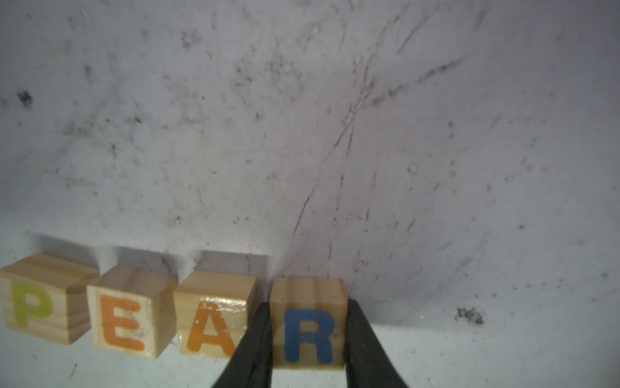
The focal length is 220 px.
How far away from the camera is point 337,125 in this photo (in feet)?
0.27

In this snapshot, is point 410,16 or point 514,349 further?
point 514,349

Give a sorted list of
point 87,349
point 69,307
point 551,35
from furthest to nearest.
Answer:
point 87,349
point 69,307
point 551,35

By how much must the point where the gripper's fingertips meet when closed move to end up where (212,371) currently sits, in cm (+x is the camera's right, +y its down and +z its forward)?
(-4.9, 3.7, 1.7)

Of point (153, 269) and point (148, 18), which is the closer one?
point (148, 18)

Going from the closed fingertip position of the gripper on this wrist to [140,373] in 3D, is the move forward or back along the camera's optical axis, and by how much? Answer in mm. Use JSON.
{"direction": "forward", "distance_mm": 22}

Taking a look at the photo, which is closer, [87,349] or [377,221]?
[377,221]

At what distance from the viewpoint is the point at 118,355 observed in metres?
0.12

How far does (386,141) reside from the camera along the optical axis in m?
0.08

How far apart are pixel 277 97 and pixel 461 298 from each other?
0.11 metres

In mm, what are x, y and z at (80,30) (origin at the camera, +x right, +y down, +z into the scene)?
(-84, -55, 80)

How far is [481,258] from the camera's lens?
8.8 centimetres

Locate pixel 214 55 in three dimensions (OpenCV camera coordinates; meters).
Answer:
(-0.033, -0.045, 0.079)

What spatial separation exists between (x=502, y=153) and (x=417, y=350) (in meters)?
0.09

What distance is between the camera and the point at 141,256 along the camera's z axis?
0.10 meters

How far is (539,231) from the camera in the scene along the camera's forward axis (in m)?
0.08

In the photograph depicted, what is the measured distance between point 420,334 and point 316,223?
6.7 cm

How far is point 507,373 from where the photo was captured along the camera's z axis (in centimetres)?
9.9

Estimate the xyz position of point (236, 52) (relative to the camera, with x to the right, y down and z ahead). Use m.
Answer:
(-0.025, -0.046, 0.078)

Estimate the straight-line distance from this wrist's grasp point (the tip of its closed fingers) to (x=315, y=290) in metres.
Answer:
0.01

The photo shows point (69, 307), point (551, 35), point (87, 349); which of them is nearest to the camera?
point (551, 35)

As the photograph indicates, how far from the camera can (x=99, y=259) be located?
0.10 m

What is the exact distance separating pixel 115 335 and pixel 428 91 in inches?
6.10

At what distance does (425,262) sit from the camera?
0.295 ft

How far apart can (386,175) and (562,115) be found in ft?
0.20

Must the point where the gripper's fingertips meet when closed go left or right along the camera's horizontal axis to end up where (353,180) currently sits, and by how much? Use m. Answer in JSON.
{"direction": "right", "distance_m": 0.018}

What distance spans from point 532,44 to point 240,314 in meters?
0.14
